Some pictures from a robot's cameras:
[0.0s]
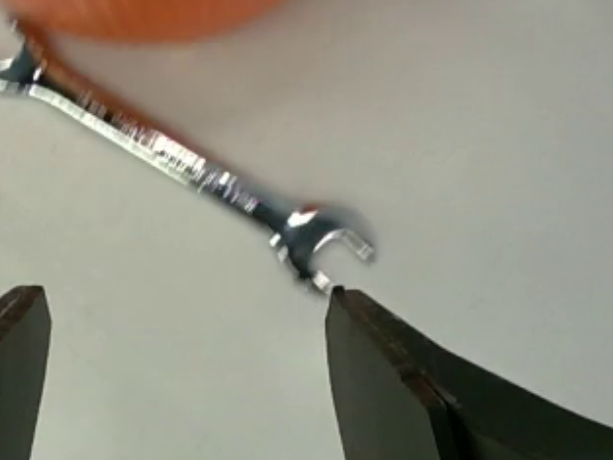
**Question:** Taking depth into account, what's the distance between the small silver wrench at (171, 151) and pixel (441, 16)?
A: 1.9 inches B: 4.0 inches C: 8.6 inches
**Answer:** B

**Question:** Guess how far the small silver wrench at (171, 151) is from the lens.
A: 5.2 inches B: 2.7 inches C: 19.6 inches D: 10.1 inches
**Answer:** D

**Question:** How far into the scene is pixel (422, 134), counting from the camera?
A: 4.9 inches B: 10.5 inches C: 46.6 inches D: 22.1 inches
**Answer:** B

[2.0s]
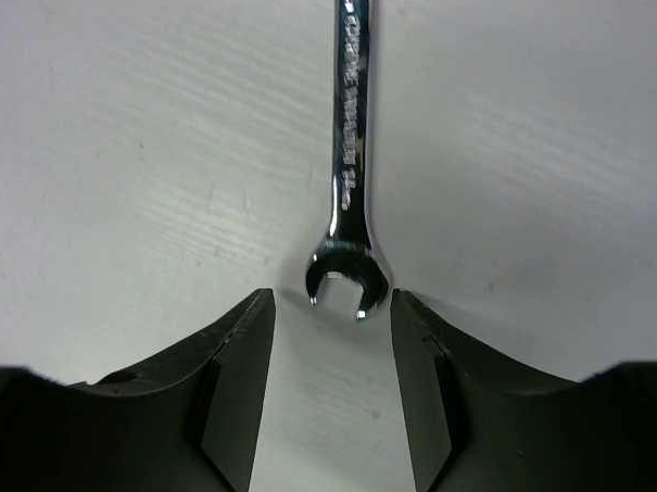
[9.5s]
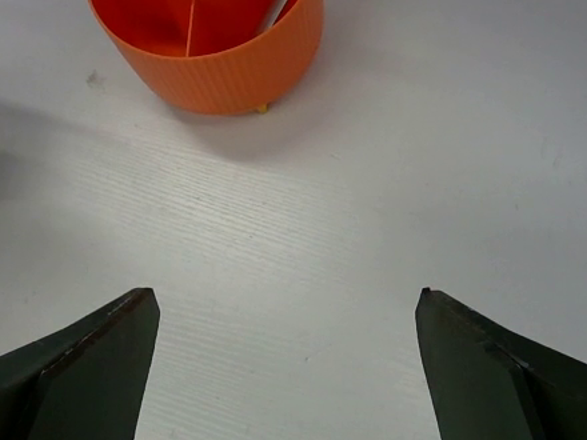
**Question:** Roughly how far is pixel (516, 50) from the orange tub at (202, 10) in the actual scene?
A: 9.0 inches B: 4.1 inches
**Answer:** A

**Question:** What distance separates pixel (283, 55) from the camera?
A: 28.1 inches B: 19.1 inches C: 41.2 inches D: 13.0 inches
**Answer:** D

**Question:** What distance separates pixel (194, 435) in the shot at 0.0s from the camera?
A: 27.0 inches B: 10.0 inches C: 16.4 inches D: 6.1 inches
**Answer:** B

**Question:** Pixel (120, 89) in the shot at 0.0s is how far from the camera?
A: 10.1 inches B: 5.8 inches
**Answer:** A

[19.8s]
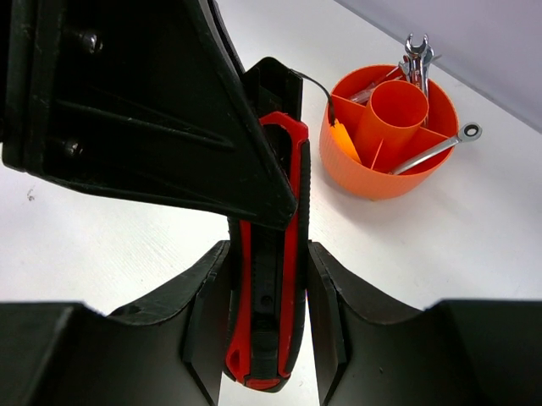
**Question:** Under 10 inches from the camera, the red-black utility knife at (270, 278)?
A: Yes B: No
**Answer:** A

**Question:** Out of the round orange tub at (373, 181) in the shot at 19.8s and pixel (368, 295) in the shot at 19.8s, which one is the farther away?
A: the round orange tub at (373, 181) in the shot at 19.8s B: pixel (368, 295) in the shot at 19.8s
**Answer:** A

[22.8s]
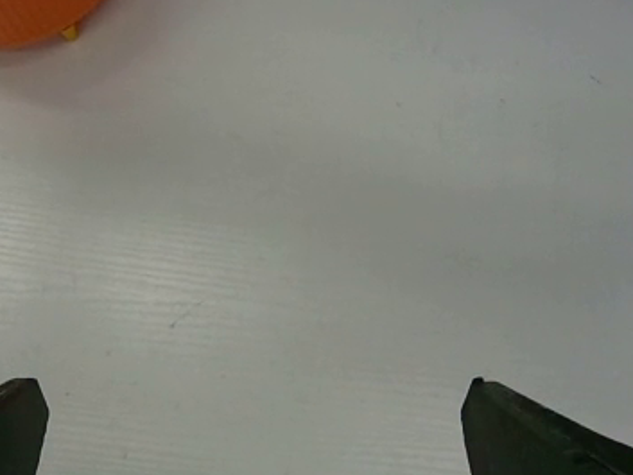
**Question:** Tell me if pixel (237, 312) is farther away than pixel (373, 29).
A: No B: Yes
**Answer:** A

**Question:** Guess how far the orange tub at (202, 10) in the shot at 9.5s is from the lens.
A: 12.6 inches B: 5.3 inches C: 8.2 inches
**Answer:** A

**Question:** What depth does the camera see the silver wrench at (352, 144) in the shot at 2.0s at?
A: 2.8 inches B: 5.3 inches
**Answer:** B

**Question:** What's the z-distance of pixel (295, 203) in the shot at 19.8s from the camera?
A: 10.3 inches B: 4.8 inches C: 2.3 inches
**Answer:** B

